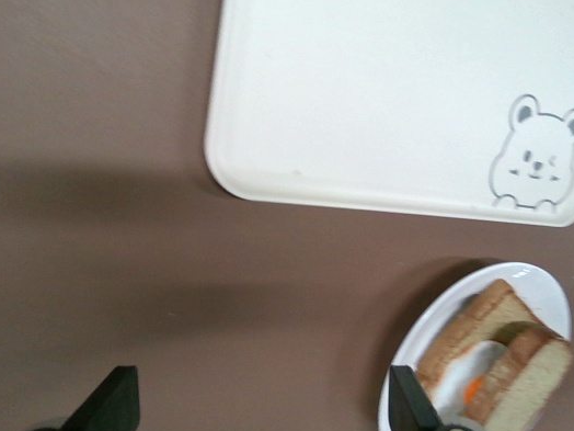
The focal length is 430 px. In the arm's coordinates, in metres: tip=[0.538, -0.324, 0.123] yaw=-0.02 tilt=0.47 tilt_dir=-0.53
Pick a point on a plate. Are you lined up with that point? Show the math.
Plate: pixel (535, 285)
Going straight down, the gripper lands at: (195, 256)
Error right in the picture: about 0.292 m
Error up in the picture: about -0.071 m
Picture right, in the arm's axes = (cos(yaw), sin(yaw)) = (cos(-0.02), sin(-0.02)) = (1.000, -0.020)
Picture up, in the arm's axes = (-sin(yaw), cos(yaw)) = (0.020, 1.000)
Move = error right * picture right + error up * picture up = 0.292 * (1.000, -0.020) + (-0.071) * (0.020, 1.000) = (0.291, -0.077) m
New position = tip + move = (0.538, -0.324) + (0.291, -0.077) = (0.829, -0.401) m
Distance to move = sqrt(0.291^2 + (-0.077)^2) = 0.301 m
Lined up (within 0.02 m)? 0.301 >= 0.02, so no
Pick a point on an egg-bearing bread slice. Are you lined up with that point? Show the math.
Egg-bearing bread slice: pixel (518, 385)
Going straight down, the gripper lands at: (195, 256)
Error right in the picture: about 0.234 m
Error up in the picture: about -0.129 m
Picture right, in the arm's axes = (cos(yaw), sin(yaw)) = (cos(-0.02), sin(-0.02)) = (1.000, -0.020)
Picture up, in the arm's axes = (-sin(yaw), cos(yaw)) = (0.020, 1.000)
Move = error right * picture right + error up * picture up = 0.234 * (1.000, -0.020) + (-0.129) * (0.020, 1.000) = (0.231, -0.134) m
New position = tip + move = (0.538, -0.324) + (0.231, -0.134) = (0.769, -0.458) m
Distance to move = sqrt(0.231^2 + (-0.134)^2) = 0.267 m
Lined up (within 0.02 m)? 0.267 >= 0.02, so no
